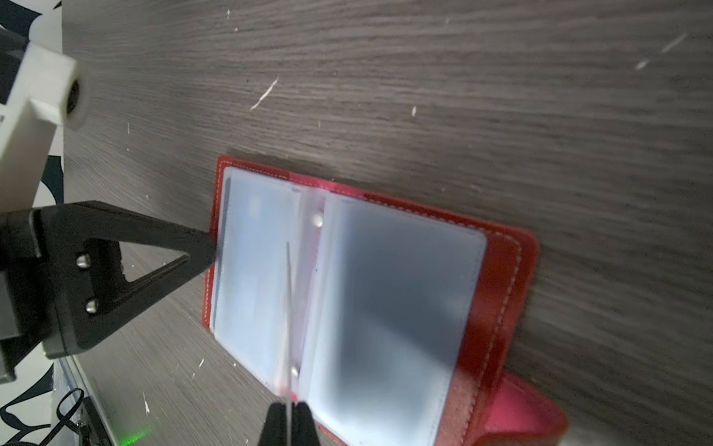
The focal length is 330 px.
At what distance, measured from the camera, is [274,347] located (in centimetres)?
15.9

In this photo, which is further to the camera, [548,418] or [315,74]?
[315,74]

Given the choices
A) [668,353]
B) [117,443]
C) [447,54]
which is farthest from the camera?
[117,443]

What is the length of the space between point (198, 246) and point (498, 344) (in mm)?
145

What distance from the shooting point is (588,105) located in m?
0.097

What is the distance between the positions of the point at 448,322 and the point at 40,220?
0.567 feet

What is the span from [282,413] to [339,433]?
0.070m

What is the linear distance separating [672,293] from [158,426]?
351 millimetres

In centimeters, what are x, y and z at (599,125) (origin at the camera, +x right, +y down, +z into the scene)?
(6.1, -2.3, 9.6)

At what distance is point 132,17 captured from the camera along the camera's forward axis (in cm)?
25.2

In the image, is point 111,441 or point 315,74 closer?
point 315,74

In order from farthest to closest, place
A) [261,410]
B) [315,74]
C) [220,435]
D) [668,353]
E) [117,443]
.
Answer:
[117,443], [220,435], [261,410], [315,74], [668,353]

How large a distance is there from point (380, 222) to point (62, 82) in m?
0.160

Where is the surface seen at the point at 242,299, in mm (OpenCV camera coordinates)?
(-63, 39, 170)

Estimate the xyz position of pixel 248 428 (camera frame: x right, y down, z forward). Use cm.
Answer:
(-6.7, 11.8, 18.9)

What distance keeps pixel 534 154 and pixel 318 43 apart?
9.4 centimetres

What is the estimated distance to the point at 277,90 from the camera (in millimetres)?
157

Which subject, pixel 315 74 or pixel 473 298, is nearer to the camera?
pixel 473 298

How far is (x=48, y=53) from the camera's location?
133 mm

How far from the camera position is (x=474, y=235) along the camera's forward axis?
10.9 centimetres

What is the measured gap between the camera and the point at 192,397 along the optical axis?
22.6 centimetres

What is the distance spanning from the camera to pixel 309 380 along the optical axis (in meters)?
0.149

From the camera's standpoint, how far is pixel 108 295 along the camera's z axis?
0.485ft
